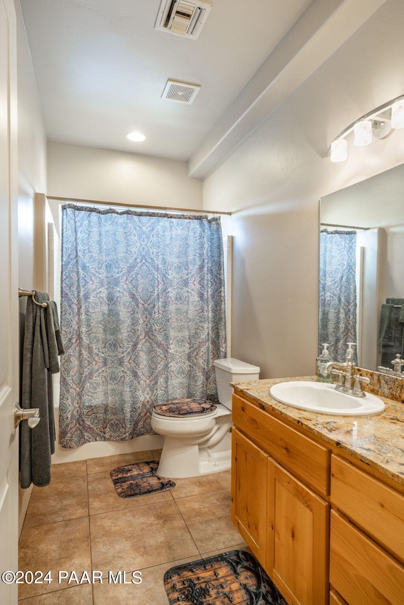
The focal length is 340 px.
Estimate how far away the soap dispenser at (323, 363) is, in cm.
173.4
